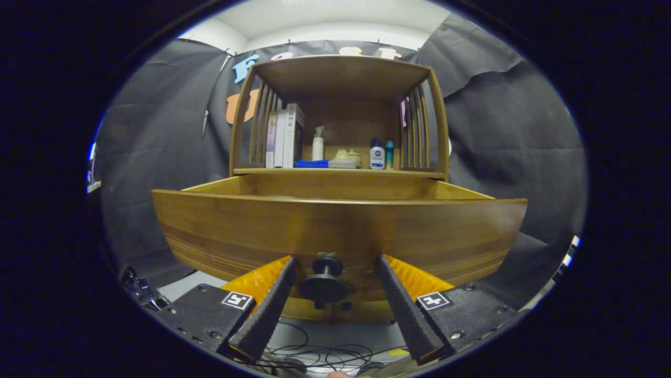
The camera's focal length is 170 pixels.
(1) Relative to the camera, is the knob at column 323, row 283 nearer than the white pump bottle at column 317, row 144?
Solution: yes
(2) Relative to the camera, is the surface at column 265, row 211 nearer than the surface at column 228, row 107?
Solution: yes
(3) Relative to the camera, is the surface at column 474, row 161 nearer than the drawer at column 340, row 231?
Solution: no
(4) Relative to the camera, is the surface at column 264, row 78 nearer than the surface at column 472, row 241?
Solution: no
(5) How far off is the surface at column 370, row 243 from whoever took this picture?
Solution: 5.7 inches
